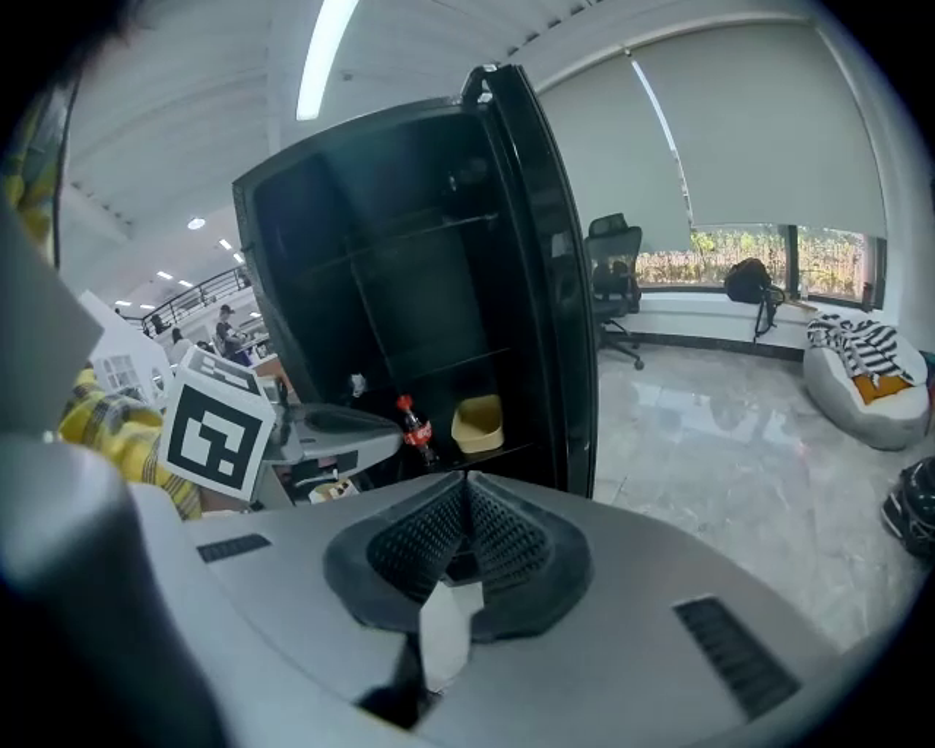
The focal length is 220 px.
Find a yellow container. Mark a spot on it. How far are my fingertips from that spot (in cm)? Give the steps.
Where the fingertips would meet: at (456, 472), depth ≈ 10.7 cm
Yellow container: at (478, 425), depth ≈ 51.2 cm
Forward = object depth − fingertip depth = 51.2 − 10.7 = 40.5 cm
Right of the fingertips ≈ 2.7 cm
Down from the fingertips ≈ 8.3 cm
Total distance = √(forward² + right² + down²) = √(40.5² + 2.7² + 8.3²) = 41.4 cm
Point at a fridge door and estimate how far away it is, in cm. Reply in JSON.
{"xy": [548, 265], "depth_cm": 22.2}
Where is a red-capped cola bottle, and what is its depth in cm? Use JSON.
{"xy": [417, 428], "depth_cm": 41.0}
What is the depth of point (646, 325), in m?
1.474
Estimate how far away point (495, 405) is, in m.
0.533
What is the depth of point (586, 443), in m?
0.302
